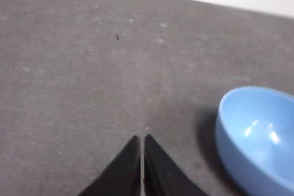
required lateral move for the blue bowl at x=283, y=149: right
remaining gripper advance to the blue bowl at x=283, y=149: 15.9 cm
